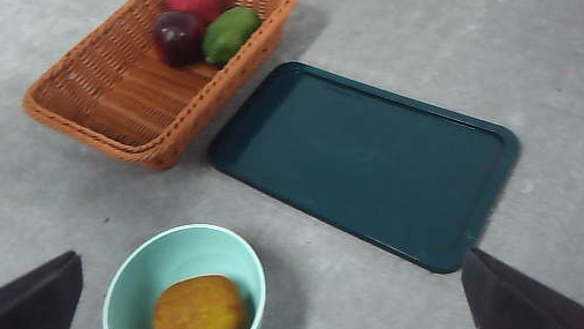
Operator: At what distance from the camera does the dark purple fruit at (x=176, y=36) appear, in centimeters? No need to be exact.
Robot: 57 centimeters
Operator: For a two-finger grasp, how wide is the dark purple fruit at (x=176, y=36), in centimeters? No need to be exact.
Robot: 5 centimeters
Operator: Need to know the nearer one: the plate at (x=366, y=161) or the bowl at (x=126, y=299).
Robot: The bowl
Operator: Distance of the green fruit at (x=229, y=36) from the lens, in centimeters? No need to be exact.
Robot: 56 centimeters
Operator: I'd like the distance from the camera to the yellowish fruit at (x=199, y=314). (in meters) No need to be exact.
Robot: 0.38 meters
